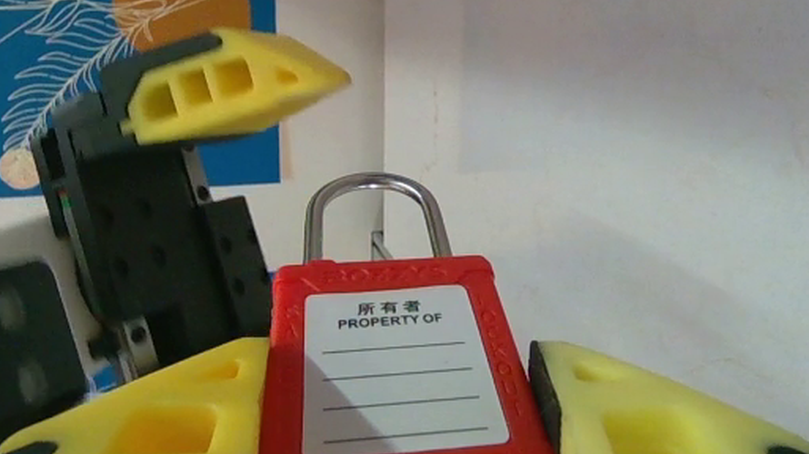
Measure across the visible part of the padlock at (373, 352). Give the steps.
Real span ~ 3.5 cm
Edge pixels: (270, 352), (516, 352)
Apparent span = 516 - 270 = 246 px
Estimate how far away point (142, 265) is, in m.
0.194
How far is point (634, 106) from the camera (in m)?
0.298
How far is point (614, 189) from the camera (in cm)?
31.6
